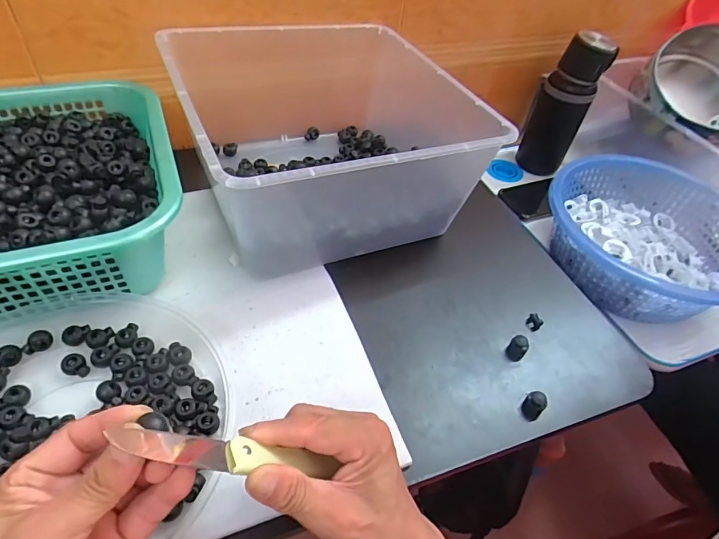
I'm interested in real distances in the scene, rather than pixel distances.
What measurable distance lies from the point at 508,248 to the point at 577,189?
0.798ft

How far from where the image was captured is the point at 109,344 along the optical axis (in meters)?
0.377

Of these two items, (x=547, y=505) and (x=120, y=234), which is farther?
(x=547, y=505)

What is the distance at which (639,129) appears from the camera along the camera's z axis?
0.732 m

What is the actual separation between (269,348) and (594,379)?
0.990 ft

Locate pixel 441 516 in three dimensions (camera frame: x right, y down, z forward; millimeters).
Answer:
(156, 473, 864)

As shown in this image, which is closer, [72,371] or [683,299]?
[72,371]

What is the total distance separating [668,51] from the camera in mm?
776

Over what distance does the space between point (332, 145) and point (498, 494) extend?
61.9cm

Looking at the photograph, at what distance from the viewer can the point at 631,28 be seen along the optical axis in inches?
30.53

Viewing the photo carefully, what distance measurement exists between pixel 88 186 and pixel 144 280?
0.104m

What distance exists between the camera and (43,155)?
43.9cm

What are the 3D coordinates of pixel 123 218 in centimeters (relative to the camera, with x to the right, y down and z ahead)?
(-20.4, -4.4, 38.4)

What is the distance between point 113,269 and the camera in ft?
1.221

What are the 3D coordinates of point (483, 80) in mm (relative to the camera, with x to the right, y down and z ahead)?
(220, -336, 805)

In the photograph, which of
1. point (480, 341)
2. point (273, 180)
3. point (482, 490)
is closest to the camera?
point (273, 180)

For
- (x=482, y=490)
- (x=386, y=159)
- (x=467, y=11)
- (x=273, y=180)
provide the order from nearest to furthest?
1. (x=273, y=180)
2. (x=386, y=159)
3. (x=467, y=11)
4. (x=482, y=490)

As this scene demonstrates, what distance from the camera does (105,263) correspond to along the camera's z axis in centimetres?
36.3

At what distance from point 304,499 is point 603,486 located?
116.6cm

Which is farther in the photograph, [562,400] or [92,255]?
[562,400]

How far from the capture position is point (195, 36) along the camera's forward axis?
0.523 metres

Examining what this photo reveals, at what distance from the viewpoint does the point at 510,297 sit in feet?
1.569

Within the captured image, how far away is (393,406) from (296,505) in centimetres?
14.1
